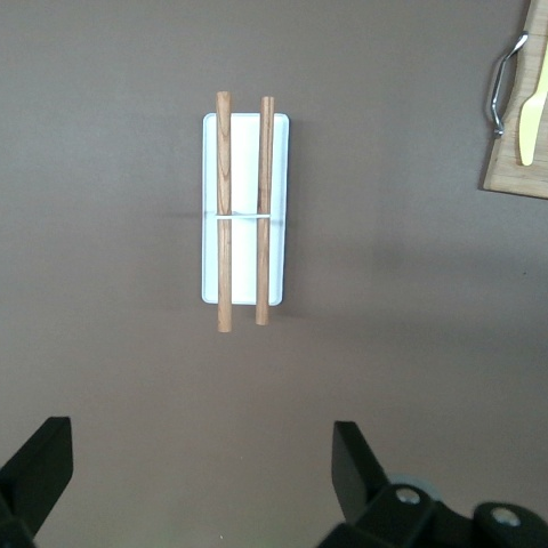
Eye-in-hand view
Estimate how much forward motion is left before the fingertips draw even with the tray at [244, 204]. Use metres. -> 0.412 m in the pointing direction.
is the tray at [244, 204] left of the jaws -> Nope.
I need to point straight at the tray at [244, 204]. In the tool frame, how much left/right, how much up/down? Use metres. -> Move 0.027 m to the right and 0.121 m up.
